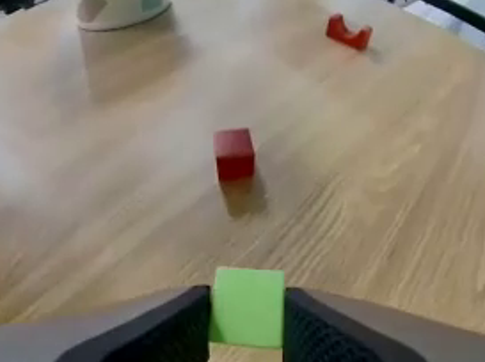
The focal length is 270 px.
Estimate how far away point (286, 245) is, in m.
0.191
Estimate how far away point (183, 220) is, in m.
0.202
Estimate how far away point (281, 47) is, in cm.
35.7
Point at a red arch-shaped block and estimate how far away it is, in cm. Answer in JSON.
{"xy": [349, 34], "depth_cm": 36.3}
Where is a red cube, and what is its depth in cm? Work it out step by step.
Location: (235, 155)
Opposite edges: (231, 130), (237, 180)
Size in pixels = sqrt((237 - 231)^2 + (180 - 130)^2) = 50 px
True size ≈ 4.1 cm
Distance = focal length * true size / size in pixels = 270 * 4.1 / 50 = 22.1 cm
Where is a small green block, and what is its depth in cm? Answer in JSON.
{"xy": [251, 307], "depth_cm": 11.4}
